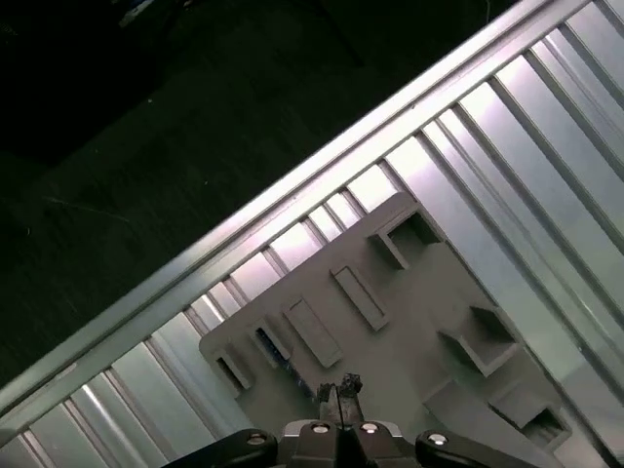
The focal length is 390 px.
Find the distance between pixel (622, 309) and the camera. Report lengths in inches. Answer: 12.4
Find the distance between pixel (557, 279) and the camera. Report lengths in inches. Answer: 12.4
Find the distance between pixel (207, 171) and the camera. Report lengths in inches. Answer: 44.2
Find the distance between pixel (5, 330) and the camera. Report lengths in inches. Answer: 43.0
